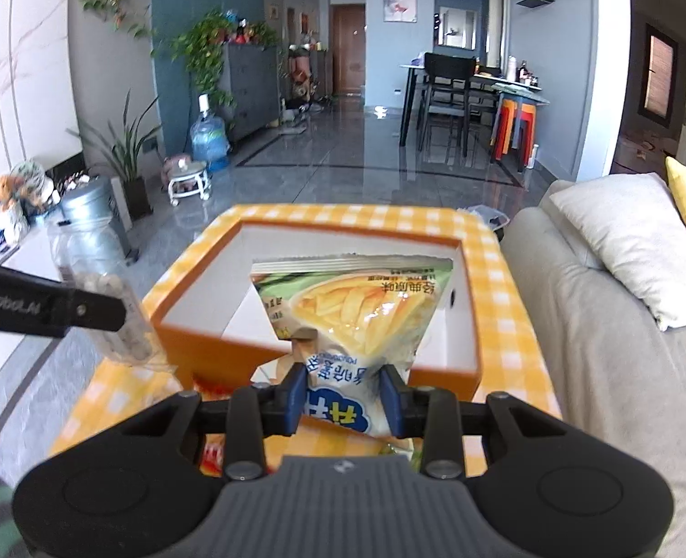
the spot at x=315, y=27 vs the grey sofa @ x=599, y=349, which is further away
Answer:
The spot at x=315, y=27.
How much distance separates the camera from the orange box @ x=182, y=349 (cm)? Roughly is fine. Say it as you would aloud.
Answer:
Twenty-eight centimetres.
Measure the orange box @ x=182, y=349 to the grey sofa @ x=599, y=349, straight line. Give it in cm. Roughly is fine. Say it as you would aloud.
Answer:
Fifty-nine centimetres.
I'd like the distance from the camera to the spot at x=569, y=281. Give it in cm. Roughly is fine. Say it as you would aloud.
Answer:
Fifty-eight centimetres.
